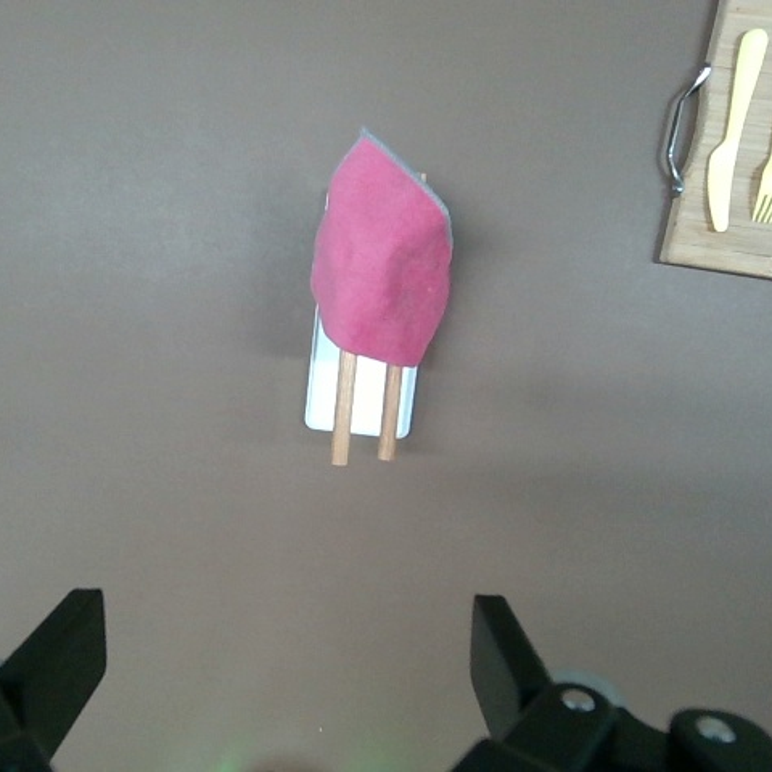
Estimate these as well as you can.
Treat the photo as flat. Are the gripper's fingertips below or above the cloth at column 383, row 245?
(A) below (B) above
A

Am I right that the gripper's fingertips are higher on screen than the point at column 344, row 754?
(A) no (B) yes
B

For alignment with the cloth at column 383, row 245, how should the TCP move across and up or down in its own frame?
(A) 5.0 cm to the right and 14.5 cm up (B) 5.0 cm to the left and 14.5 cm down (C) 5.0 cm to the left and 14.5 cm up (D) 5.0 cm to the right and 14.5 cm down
A

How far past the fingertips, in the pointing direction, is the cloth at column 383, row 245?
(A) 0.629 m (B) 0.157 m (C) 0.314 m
C

